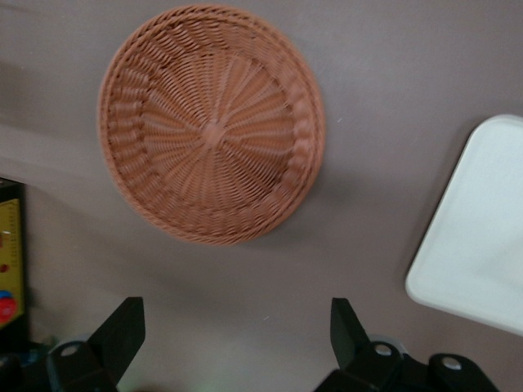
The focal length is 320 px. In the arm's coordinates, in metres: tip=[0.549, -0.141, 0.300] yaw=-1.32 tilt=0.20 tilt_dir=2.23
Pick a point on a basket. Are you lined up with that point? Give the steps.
Basket: pixel (212, 123)
Where the gripper would land: (289, 193)
Gap right in the image ≈ -0.111 m
Gap up in the image ≈ 0.087 m
Image right, in the arm's axes = (cos(yaw), sin(yaw)) = (cos(-1.32), sin(-1.32)) = (0.248, -0.969)
Image up, in the arm's axes = (-sin(yaw), cos(yaw)) = (0.969, 0.248)
Move = gap right × image right + gap up × image up = -0.111 × (0.248, -0.969) + 0.087 × (0.969, 0.248) = (0.057, 0.129) m
Goal = tip + move = (0.549, -0.141) + (0.057, 0.129) = (0.606, -0.012) m
Length of the move = √(0.057² + 0.129²) = 0.141 m
Lined up (within 0.02 m)? 0.141 ≥ 0.02, so no
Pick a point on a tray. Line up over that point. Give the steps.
Tray: pixel (481, 238)
Where the gripper would land: (289, 193)
Gap right in the image ≈ 0.253 m
Gap up in the image ≈ -0.063 m
Image right, in the arm's axes = (cos(yaw), sin(yaw)) = (cos(-1.32), sin(-1.32)) = (0.248, -0.969)
Image up, in the arm's axes = (-sin(yaw), cos(yaw)) = (0.969, 0.248)
Move = gap right × image right + gap up × image up = 0.253 × (0.248, -0.969) + (-0.063) × (0.969, 0.248) = (0.002, -0.261) m
Goal = tip + move = (0.549, -0.141) + (0.002, -0.261) = (0.551, -0.402) m
Length of the move = √(0.002² + (-0.261)²) = 0.261 m
Already lined up (within 0.02 m)? 0.261 ≥ 0.02, so no
